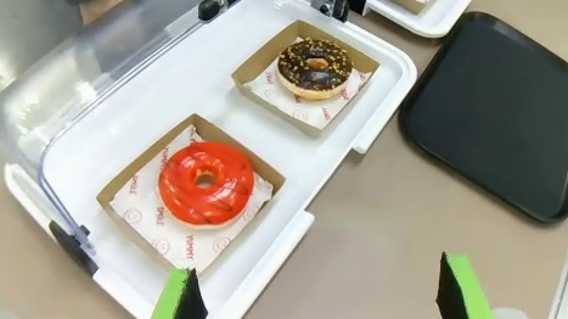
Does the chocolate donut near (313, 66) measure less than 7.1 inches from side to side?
yes
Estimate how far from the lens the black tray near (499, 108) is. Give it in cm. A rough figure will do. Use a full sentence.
The distance from the camera to the black tray near (499, 108) is 59 centimetres.
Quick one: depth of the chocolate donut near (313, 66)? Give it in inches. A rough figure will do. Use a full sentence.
From the lens, the chocolate donut near (313, 66) is about 21 inches away.
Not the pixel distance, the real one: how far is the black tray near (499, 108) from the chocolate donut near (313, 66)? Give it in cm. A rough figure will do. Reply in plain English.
Straight-line distance, the black tray near (499, 108) to the chocolate donut near (313, 66): 28 centimetres.
